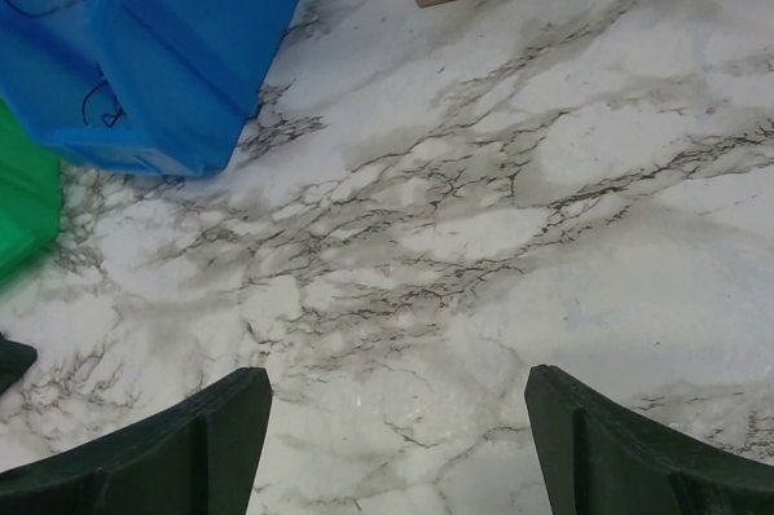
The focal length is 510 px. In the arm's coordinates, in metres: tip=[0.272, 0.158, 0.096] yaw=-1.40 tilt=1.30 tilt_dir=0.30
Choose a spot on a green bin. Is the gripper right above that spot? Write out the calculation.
Green bin: pixel (30, 168)
Going straight down, the gripper lands at: (487, 425)
Gap right in the image: about -0.369 m
Gap up in the image: about 0.238 m
Image right, in the arm's axes = (cos(yaw), sin(yaw)) = (cos(-1.40), sin(-1.40)) = (0.170, -0.985)
Image up, in the arm's axes = (-sin(yaw), cos(yaw)) = (0.985, 0.170)
Move = gap right * image right + gap up * image up = -0.369 * (0.170, -0.985) + 0.238 * (0.985, 0.170) = (0.172, 0.404) m
Target = tip + move = (0.272, 0.158) + (0.172, 0.404) = (0.444, 0.562) m
Distance to move = sqrt(0.172^2 + 0.404^2) = 0.439 m
Lined up (within 0.02 m)? 0.439 >= 0.02, so no
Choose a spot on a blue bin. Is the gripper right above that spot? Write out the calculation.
Blue bin: pixel (139, 87)
Going straight down, the gripper lands at: (487, 425)
Gap right in the image: about -0.161 m
Gap up in the image: about 0.187 m
Image right, in the arm's axes = (cos(yaw), sin(yaw)) = (cos(-1.40), sin(-1.40)) = (0.170, -0.985)
Image up, in the arm's axes = (-sin(yaw), cos(yaw)) = (0.985, 0.170)
Move = gap right * image right + gap up * image up = -0.161 * (0.170, -0.985) + 0.187 * (0.985, 0.170) = (0.157, 0.190) m
Target = tip + move = (0.272, 0.158) + (0.157, 0.190) = (0.429, 0.348) m
Distance to move = sqrt(0.157^2 + 0.190^2) = 0.246 m
Lined up (within 0.02 m)? 0.246 >= 0.02, so no
